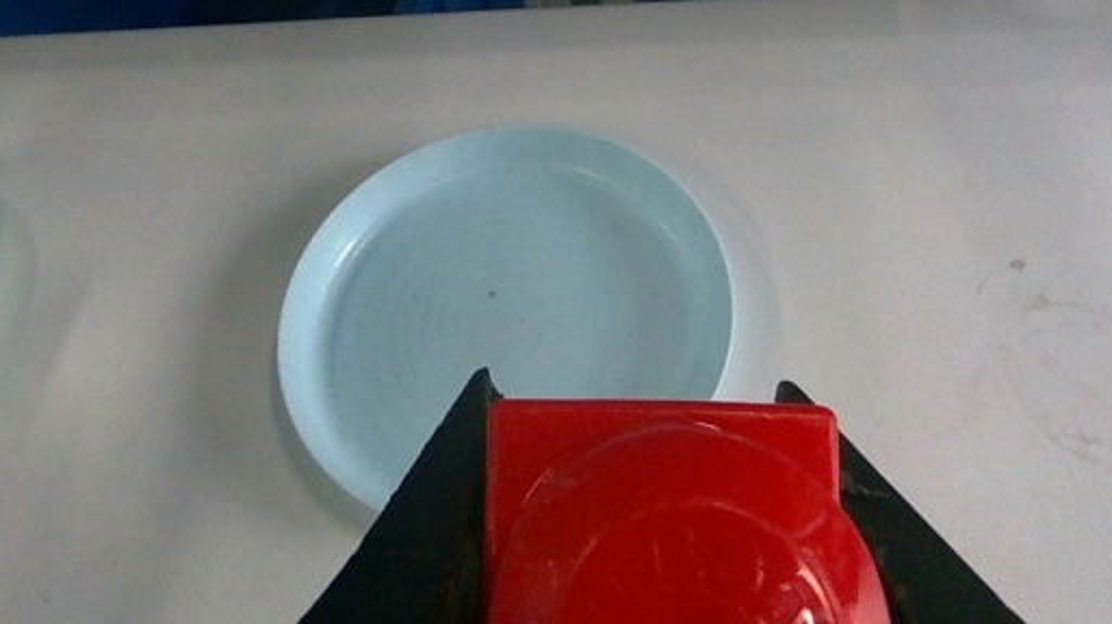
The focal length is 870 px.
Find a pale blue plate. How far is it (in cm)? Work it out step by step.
Pixel: (506, 300)
Edges: (279, 369), (710, 223)
Apparent span = √((710 - 279)² + (369 - 223)²) = 455 px
Physical span ≈ 18.1 cm
Depth = focal length × physical span / apparent span = 870 × 18.1 / 455 = 34.6 cm
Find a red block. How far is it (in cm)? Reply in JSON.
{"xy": [679, 568], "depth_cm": 6.1}
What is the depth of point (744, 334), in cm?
34.5
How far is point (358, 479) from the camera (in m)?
0.312
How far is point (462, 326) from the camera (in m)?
0.357
